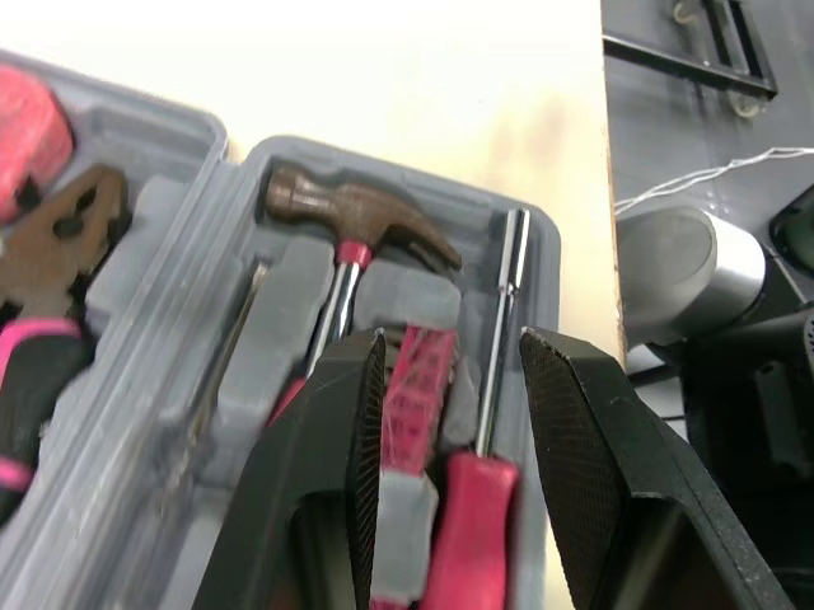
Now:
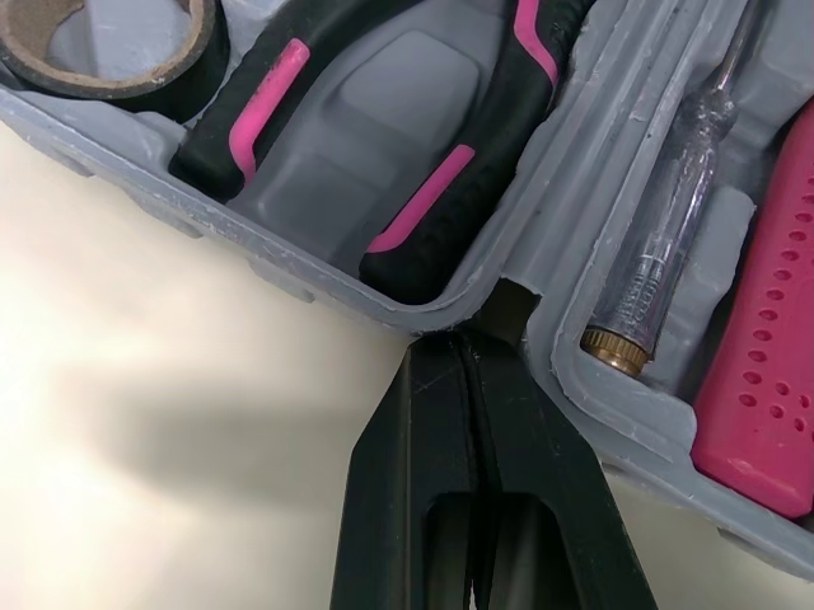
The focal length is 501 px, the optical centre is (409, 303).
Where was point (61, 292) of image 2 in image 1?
out of view
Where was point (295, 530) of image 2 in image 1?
out of view
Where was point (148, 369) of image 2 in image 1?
out of view
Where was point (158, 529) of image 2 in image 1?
out of view
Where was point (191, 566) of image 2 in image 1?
out of view
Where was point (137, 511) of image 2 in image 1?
out of view
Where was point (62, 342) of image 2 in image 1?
out of view
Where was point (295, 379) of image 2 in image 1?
out of view
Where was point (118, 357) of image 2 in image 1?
out of view
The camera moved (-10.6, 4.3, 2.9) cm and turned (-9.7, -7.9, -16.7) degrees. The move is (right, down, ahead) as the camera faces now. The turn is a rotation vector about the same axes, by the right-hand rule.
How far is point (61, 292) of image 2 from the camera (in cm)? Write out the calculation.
In image 1: out of view, so can't triangulate
Depth ≈ 9.4 cm
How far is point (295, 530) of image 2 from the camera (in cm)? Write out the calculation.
In image 1: out of view, so can't triangulate
Depth ≈ 9.1 cm
